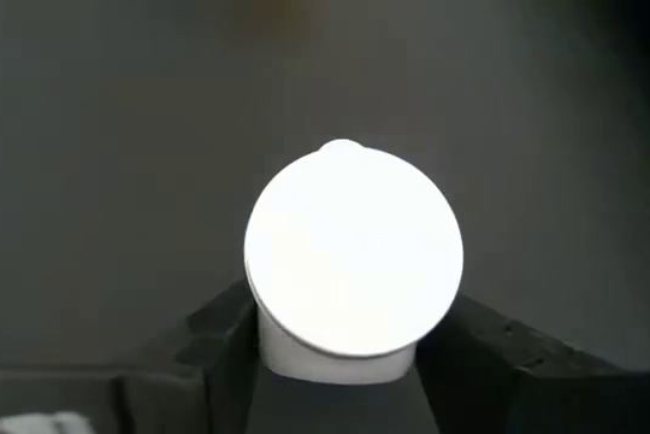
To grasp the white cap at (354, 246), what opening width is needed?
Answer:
4.0 cm
